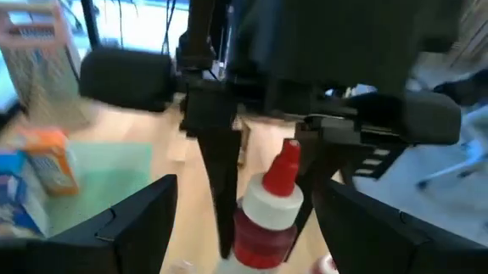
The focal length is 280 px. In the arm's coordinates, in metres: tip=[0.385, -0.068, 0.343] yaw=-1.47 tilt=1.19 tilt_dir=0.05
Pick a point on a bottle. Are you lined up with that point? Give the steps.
Bottle: pixel (263, 213)
Spot straight below the gripper: (225, 246)
Error right in the image ~ 0.013 m
Error up in the image ~ 0.002 m
Image right, in the arm's axes = (cos(yaw), sin(yaw)) = (cos(-1.47), sin(-1.47)) = (0.101, -0.995)
Image up, in the arm's axes = (-sin(yaw), cos(yaw)) = (0.995, 0.101)
Move = error right * image right + error up * image up = 0.013 * (0.101, -0.995) + 0.002 * (0.995, 0.101) = (0.003, -0.013) m
Target = tip + move = (0.385, -0.068) + (0.003, -0.013) = (0.388, -0.081) m
Distance to move = sqrt(0.003**2 + (-0.013)**2) = 0.013 m
Lined up (within 0.02 m)? 0.013 < 0.02, so yes
